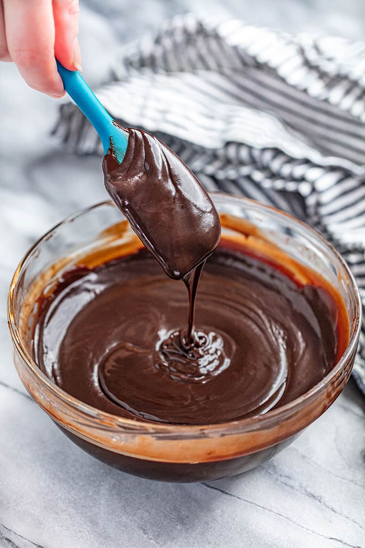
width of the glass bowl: 17.3 centimeters
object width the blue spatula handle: 1.0 centimeters
